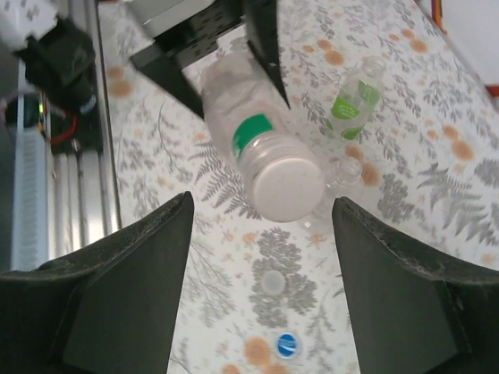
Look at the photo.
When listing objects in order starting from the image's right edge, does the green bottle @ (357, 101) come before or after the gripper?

before

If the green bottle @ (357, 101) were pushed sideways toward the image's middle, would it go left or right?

left

